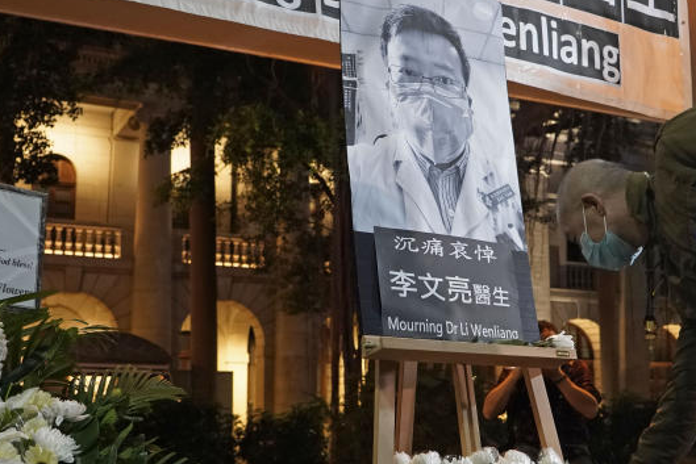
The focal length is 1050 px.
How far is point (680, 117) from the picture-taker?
259 cm

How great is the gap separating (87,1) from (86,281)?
60.8 ft

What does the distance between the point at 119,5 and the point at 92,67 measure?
1788cm

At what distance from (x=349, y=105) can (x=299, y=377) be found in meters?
20.6

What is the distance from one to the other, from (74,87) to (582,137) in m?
7.12

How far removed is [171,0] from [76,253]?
1959 centimetres

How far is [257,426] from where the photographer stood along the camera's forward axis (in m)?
16.2

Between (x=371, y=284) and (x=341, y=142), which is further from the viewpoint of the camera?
(x=341, y=142)

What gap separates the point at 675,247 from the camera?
8.61ft

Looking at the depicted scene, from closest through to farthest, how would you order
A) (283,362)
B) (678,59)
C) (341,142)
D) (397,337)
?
(397,337) → (678,59) → (341,142) → (283,362)

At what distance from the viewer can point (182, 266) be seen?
78.1ft

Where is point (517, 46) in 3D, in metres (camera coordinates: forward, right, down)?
(4.96, 0.80, -0.86)

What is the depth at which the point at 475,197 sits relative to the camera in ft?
12.2

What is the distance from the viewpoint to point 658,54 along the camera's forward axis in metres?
5.55

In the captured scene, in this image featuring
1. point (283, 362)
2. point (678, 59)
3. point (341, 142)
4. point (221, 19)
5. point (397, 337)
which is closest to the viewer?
point (397, 337)

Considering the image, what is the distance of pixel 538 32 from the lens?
5.05 m

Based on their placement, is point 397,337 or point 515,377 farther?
point 515,377

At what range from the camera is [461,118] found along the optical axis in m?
3.77

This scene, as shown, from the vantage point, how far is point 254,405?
82.1 ft

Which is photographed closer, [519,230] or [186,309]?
[519,230]

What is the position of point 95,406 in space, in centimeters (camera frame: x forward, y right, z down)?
(273, -65, 45)

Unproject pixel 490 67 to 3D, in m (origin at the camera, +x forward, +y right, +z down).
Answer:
(3.92, 0.53, -0.60)

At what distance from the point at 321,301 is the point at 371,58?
1266cm
